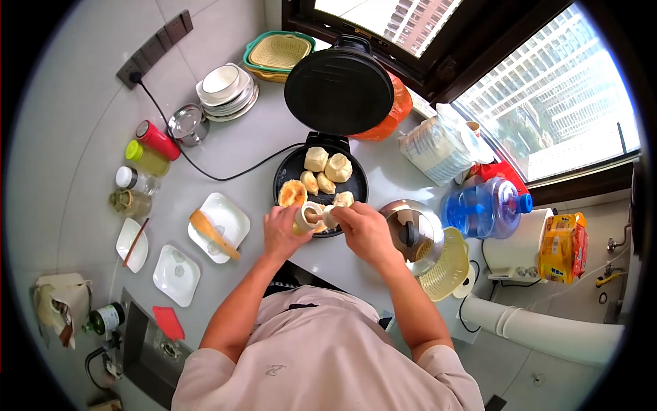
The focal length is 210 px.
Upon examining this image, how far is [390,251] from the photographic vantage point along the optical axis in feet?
1.215

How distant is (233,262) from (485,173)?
933 millimetres

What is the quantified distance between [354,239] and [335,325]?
177 millimetres

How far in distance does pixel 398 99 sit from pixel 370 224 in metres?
0.468

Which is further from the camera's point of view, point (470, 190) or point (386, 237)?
point (470, 190)

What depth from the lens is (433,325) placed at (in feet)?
1.139

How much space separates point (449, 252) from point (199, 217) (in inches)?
35.10

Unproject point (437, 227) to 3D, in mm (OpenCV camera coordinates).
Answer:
(358, 65, 619)

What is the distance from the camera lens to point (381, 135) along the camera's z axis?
70.3 cm

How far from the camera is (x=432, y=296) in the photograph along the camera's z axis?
2.140 feet

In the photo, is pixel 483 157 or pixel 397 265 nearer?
pixel 397 265

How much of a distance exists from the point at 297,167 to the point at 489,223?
2.079 feet

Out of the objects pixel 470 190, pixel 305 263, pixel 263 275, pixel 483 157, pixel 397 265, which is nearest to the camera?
pixel 397 265

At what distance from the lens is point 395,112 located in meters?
0.596

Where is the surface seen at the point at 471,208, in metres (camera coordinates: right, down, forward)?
(0.521, 0.005, 0.635)

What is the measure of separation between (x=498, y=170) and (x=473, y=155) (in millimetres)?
171

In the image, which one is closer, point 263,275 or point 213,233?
point 263,275

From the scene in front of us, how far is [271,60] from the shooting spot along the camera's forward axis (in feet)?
2.265

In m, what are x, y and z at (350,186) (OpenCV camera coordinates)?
(0.072, -0.068, 0.660)

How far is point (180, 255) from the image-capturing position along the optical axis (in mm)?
552

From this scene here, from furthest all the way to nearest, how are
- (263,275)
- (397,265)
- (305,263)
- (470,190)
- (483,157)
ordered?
1. (305,263)
2. (470,190)
3. (483,157)
4. (263,275)
5. (397,265)

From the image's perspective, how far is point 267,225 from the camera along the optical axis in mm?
495

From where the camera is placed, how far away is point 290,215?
477 mm
